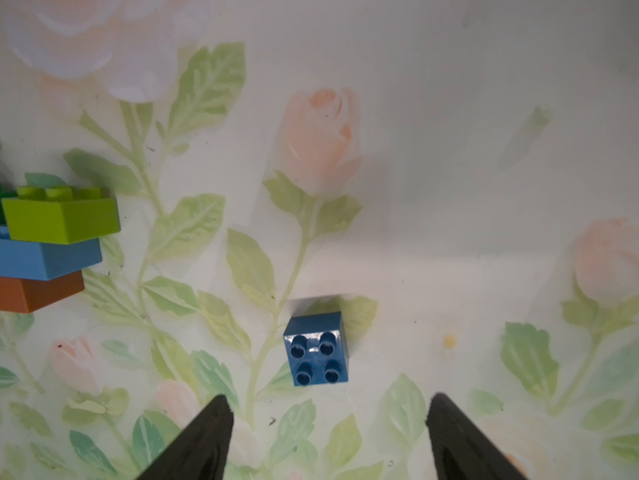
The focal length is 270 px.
Q: From the camera's point of view, is the dark blue brick at pixel (317,353) or pixel (350,444) farther away?
(1) pixel (350,444)
(2) the dark blue brick at pixel (317,353)
A: 1
Q: What depth does the camera see pixel (171,199) at?
(1) 680 mm
(2) 1407 mm
(3) 329 mm
(4) 159 mm
A: 4
Q: Is it the case that pixel (405,87) lies farther from the camera than pixel (48,413)?
(1) No
(2) Yes
A: 1
Q: Compare pixel (325,144) with pixel (92,334): which one is closer to the camera?
(1) pixel (92,334)
(2) pixel (325,144)
A: 2
Q: What's the camera depth reading for pixel (493,447)?
(1) 65 mm
(2) 137 mm
A: 1
Q: Find the distance between the dark blue brick at pixel (317,353) and pixel (48,413).
(1) 437 mm
(2) 232 mm
A: 2
Q: Judging from the image, how far is pixel (171,199) from pixel (493,447)?
(1) 175 mm
(2) 342 mm
A: 1
